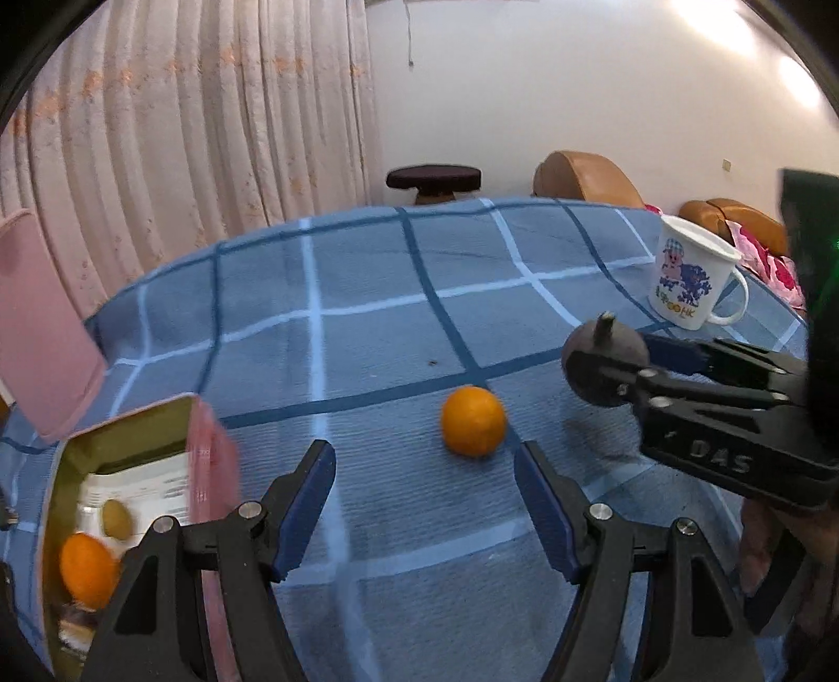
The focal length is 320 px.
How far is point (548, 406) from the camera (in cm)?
19.1
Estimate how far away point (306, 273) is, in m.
0.29
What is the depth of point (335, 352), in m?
0.23
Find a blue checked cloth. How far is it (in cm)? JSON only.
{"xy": [339, 328], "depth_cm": 25.4}
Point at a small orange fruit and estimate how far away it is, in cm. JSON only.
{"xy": [473, 420], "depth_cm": 15.5}
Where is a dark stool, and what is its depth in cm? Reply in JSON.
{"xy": [435, 183], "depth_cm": 173.6}
